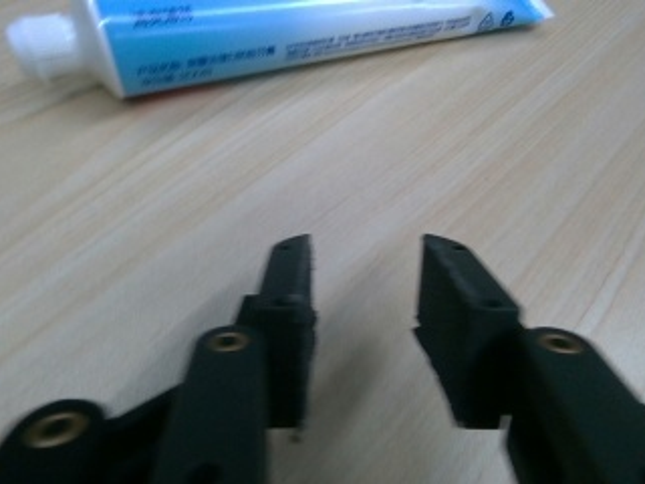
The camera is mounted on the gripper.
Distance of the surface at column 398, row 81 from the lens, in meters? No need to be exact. 0.17 m from the camera.
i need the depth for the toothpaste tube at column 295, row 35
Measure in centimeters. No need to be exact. Approximately 16 cm.
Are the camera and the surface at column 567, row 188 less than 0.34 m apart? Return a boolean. True
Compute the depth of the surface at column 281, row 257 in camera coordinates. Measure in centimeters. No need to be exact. Roughly 9 cm from the viewpoint.
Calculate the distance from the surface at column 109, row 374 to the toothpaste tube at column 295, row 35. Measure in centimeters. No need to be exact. The distance is about 12 cm.
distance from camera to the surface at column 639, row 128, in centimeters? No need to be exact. I'd estimate 18 cm.
